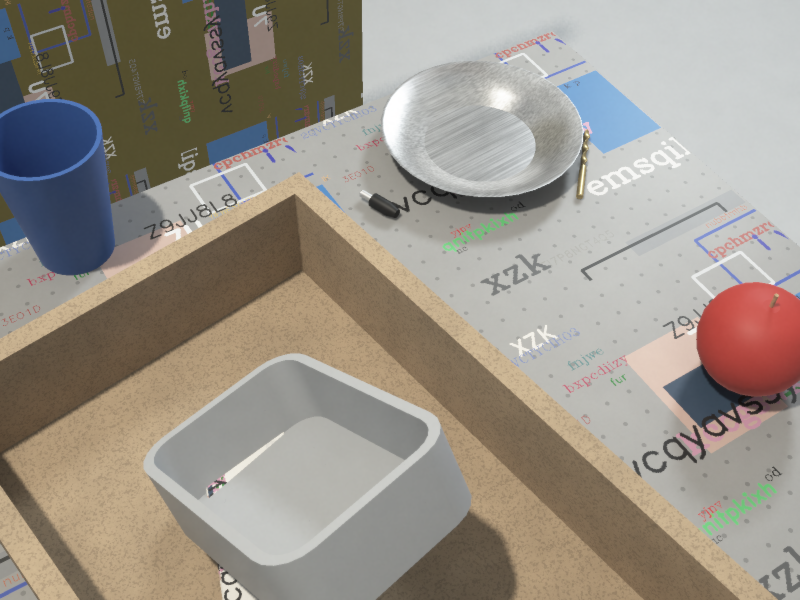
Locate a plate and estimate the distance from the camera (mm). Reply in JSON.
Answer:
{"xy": [482, 128], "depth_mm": 785}

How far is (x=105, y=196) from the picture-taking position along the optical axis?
66.2 cm

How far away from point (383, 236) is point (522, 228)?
0.098 meters

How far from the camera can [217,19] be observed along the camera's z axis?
1.095 meters

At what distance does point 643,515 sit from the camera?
50.9cm

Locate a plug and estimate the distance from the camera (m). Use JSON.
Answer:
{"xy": [380, 204], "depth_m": 0.726}

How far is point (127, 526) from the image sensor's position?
575mm

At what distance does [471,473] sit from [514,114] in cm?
31.6

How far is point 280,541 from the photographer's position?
494 mm

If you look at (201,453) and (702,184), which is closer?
(201,453)

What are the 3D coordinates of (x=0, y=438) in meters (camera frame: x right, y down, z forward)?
(-0.230, 0.080, 0.595)

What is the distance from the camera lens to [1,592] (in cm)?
55.3

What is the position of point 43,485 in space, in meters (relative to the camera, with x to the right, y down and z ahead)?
(-0.203, 0.106, 0.590)

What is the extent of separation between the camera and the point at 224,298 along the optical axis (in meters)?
0.657

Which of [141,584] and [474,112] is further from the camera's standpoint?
[474,112]

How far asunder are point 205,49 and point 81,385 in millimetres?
593

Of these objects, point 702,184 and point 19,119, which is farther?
point 702,184

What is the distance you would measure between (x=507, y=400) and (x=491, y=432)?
1.67 inches

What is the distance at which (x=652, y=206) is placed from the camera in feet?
2.437
